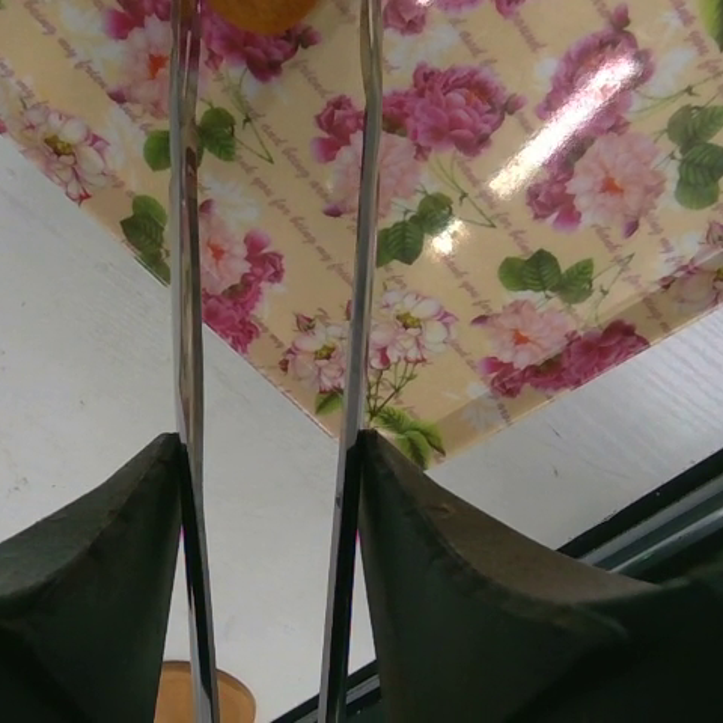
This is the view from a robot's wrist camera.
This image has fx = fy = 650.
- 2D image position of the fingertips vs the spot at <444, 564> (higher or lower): Higher.
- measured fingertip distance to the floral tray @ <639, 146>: 166 mm.
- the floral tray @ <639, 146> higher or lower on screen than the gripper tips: Higher.
